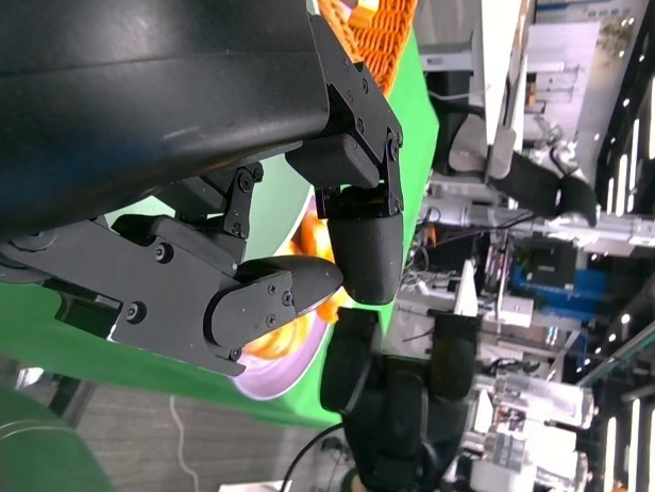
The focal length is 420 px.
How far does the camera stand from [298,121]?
3.23 inches

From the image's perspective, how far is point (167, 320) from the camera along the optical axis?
0.087 m

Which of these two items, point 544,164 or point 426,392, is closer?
point 426,392

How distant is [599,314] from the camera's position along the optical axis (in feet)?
17.333

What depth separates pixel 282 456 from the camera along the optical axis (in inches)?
70.73

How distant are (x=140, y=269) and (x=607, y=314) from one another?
6.373 metres

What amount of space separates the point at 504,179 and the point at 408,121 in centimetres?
143.9

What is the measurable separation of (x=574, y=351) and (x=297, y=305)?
6540 millimetres

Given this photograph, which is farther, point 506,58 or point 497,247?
point 497,247

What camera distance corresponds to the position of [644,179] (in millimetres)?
4931

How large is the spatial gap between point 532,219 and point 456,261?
0.798 metres

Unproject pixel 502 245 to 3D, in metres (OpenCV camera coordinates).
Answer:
(1.463, -0.004, 3.435)

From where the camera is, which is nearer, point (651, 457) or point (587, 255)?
point (651, 457)

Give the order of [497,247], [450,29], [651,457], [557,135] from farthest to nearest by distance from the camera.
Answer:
[651,457]
[497,247]
[557,135]
[450,29]

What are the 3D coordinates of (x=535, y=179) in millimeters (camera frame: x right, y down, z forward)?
(1025, -327, 2013)

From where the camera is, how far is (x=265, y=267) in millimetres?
118

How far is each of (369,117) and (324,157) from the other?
0.019 meters

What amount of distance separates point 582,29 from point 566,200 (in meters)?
4.005

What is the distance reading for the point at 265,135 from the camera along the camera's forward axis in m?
0.076

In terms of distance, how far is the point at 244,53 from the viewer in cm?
7.1

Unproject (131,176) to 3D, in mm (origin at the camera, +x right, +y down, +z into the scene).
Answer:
(-29, -10, 62)

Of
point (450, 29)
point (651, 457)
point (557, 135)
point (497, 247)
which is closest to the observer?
point (450, 29)

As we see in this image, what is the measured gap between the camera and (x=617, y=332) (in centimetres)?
516.0
